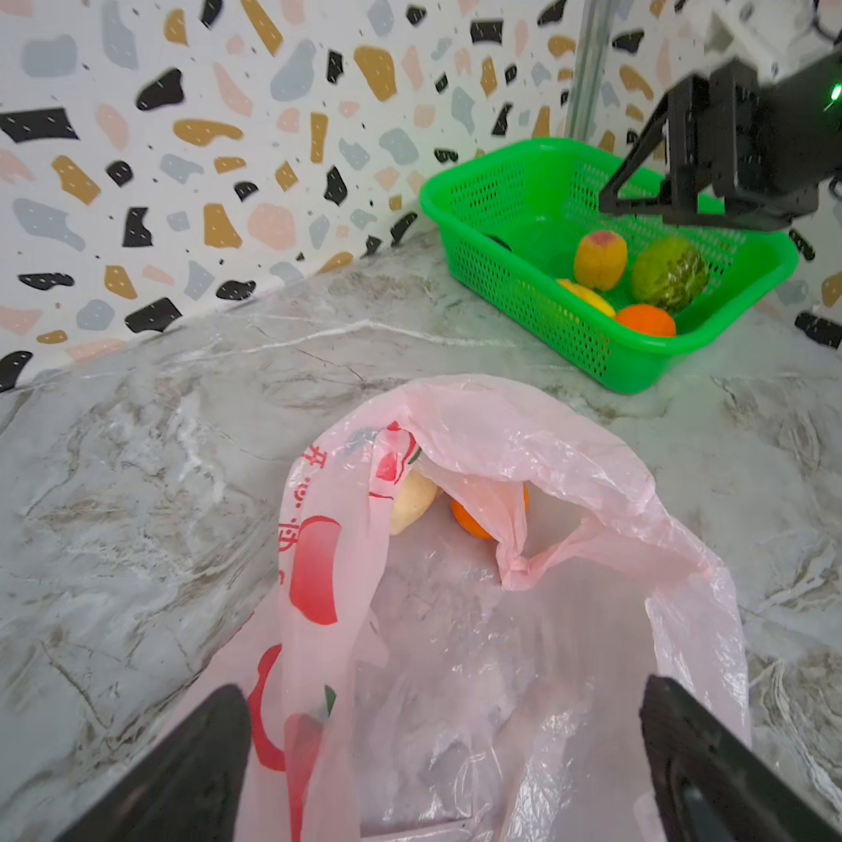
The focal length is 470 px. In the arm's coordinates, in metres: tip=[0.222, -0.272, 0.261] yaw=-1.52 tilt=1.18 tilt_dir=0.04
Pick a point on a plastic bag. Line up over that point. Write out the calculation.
Plastic bag: at (497, 746)
Going straight down, the gripper lands at: (437, 826)
Error right in the image ≈ 0.039 m
Error up in the image ≈ 0.039 m
Image right, in the arm's axes = (cos(yaw), sin(yaw)) = (cos(-1.52), sin(-1.52)) = (0.051, -0.999)
Image up, in the arm's axes = (-sin(yaw), cos(yaw)) = (0.999, 0.051)
Move = error right × image right + error up × image up = 0.039 × (0.051, -0.999) + 0.039 × (0.999, 0.051) = (0.041, -0.037) m
Target = tip + move = (0.222, -0.272) + (0.041, -0.037) = (0.263, -0.309) m
Length of the move = √(0.041² + (-0.037)²) = 0.055 m
Lined up before the move (within 0.02 m)? 0.055 ≥ 0.02, so no
